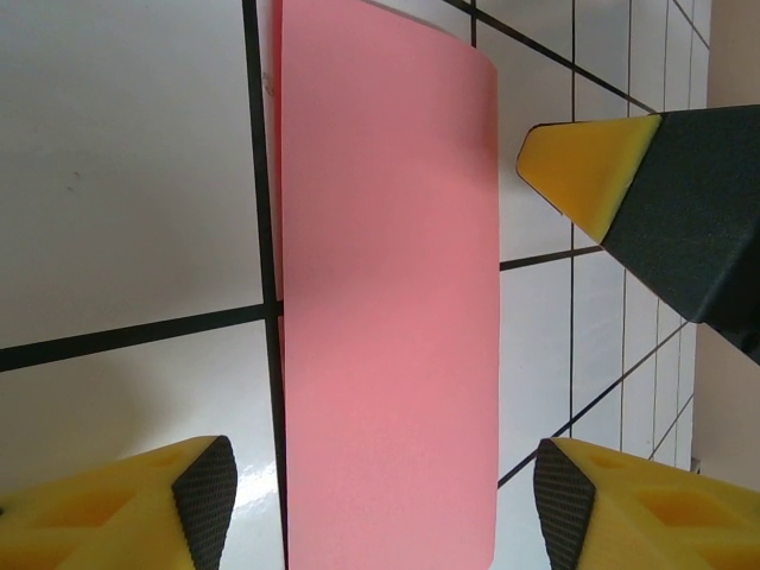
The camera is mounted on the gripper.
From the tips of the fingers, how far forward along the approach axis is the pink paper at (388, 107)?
around 8.8 centimetres
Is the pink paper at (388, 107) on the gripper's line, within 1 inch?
nope
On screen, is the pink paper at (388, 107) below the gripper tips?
nope
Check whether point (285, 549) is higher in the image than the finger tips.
nope
